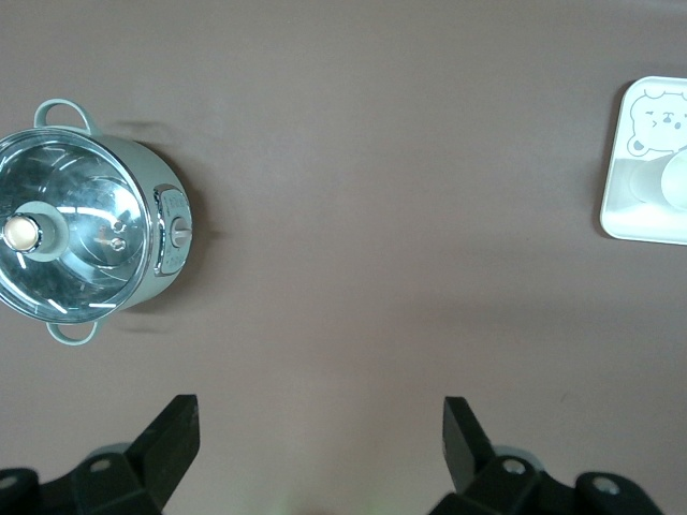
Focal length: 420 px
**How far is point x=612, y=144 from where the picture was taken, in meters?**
0.580 m

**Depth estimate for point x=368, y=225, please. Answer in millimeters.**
619 mm

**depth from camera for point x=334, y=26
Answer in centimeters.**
57.6 cm

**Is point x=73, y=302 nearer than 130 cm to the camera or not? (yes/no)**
Yes

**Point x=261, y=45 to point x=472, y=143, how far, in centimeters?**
33.1 cm

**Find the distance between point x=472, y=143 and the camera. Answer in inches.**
23.3 in

